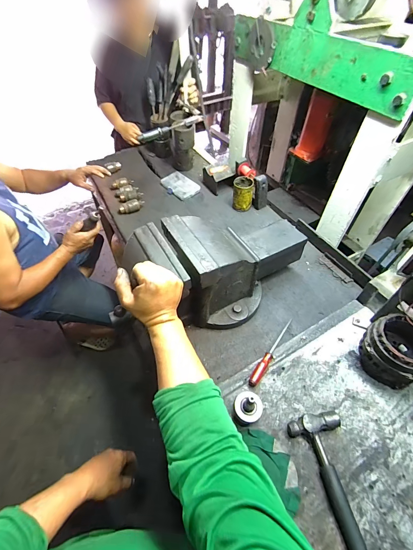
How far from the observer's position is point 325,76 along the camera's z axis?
78.0 cm

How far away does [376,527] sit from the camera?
0.467 meters

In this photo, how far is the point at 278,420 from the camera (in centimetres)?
57.1

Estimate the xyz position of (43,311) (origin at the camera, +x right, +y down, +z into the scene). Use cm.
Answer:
(-66.1, 15.0, 106.1)

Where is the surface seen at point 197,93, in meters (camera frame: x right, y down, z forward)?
(-0.040, -0.821, 1.180)

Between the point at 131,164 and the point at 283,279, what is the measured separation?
96.1cm

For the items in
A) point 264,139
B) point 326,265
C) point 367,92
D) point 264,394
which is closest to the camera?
point 264,394

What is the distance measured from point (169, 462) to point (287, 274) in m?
0.665

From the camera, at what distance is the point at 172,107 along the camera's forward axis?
3.874ft

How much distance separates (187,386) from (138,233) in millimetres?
354

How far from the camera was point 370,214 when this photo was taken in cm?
113.7

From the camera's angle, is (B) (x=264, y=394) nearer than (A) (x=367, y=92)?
Yes

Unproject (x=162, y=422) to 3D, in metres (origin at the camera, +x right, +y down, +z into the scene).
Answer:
(-0.065, 0.215, 0.382)

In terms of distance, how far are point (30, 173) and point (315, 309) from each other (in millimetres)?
1207

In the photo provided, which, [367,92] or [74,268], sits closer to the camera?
[367,92]

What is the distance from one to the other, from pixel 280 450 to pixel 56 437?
118.3 centimetres

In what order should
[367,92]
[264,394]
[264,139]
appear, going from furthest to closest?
[264,139] > [367,92] > [264,394]

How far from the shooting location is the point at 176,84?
1.121 m

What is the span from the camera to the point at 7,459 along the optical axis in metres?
1.223

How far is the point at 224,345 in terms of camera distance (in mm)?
711

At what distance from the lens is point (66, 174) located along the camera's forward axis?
1034mm

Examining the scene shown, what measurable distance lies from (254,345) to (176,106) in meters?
1.103
